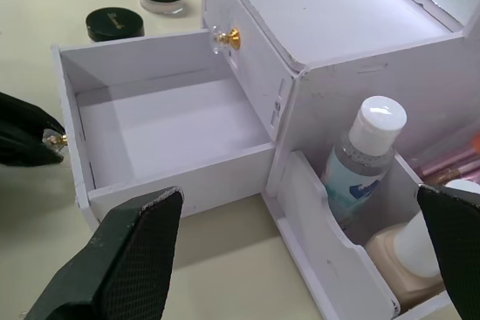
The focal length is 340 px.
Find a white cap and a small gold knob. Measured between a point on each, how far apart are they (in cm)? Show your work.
White cap: pixel (380, 119), depth ≈ 16.2 cm
Small gold knob: pixel (231, 37), depth ≈ 22.4 cm
Gap across the image ≈ 10.0 cm
Depth gap = 22.4 - 16.2 = 6.2 cm
Straight-line distance = √(gap across the image² + depth gap²) = √(10.0² + 6.2²) = 11.8 cm
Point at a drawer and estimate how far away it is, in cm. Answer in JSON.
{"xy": [160, 116], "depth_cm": 27.6}
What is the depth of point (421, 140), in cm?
26.7
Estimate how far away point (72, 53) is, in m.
0.252
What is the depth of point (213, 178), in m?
0.213
